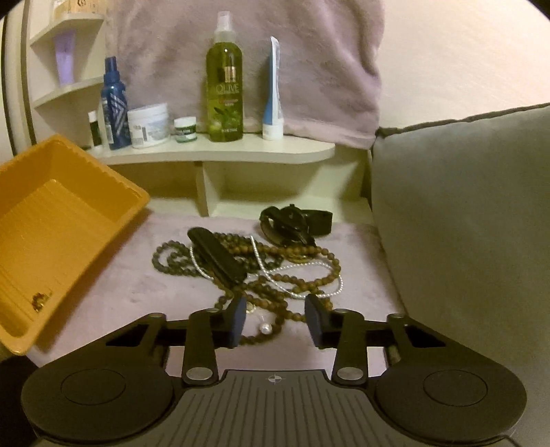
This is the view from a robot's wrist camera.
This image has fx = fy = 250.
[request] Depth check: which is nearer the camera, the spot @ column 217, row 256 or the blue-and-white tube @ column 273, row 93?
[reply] spot @ column 217, row 256
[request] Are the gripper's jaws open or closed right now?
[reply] Open
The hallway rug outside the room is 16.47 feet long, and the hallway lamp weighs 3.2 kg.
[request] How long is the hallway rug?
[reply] 16.47 feet
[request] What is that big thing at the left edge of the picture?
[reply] It is an orange-yellow tray or bin, tilted up on its side.
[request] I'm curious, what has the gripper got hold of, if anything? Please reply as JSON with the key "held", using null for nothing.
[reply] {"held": null}
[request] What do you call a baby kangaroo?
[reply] A joey
